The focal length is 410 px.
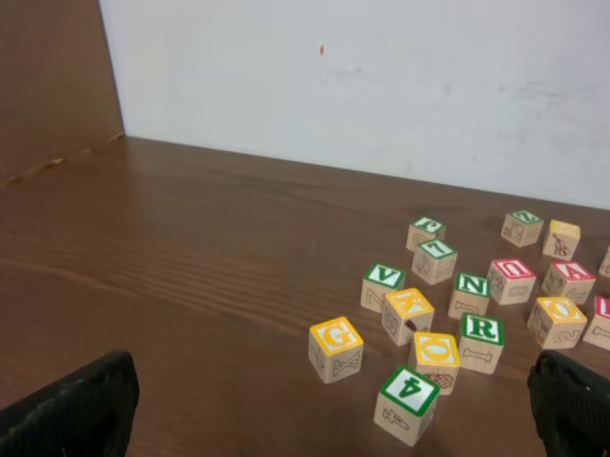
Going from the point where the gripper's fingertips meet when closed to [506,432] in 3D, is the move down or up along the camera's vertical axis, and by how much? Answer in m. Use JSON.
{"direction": "down", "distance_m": 0.100}

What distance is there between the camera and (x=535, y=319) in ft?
1.088

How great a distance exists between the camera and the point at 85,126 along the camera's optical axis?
65.9cm

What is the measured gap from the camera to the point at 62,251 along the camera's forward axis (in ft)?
1.412

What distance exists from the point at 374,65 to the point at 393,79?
1.26 inches

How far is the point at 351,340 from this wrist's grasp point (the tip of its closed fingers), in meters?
0.202

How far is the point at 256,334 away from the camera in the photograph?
0.336 m

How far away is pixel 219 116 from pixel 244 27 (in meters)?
0.142

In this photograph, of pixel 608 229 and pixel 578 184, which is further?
pixel 578 184

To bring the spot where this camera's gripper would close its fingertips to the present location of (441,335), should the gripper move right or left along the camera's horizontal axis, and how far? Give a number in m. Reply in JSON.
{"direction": "right", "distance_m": 0.094}

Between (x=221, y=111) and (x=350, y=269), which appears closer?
(x=350, y=269)

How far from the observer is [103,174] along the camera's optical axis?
596 millimetres

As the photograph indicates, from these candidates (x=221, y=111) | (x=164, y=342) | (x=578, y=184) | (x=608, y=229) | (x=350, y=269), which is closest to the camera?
(x=164, y=342)

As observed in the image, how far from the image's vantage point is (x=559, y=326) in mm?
309

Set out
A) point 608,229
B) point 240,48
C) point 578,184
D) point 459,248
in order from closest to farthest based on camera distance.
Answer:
point 459,248
point 608,229
point 578,184
point 240,48

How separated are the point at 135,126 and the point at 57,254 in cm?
36.7

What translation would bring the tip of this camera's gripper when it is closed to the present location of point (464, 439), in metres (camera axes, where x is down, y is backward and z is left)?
(0.102, -0.162, -0.097)

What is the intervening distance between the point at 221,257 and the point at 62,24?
1.422 ft

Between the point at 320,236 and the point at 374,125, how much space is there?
220mm

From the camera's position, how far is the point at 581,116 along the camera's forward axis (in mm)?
499

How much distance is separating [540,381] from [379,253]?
1.160 ft

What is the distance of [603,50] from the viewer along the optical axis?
461 millimetres

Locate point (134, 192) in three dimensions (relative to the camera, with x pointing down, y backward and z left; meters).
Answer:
(-0.047, -0.547, 0.220)

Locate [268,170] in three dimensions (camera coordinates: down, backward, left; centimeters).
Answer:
(-8.6, -62.1, 5.3)

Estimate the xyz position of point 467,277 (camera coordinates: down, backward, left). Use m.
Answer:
(0.043, -0.355, -0.143)

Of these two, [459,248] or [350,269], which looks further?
[459,248]

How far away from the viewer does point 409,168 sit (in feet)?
1.984
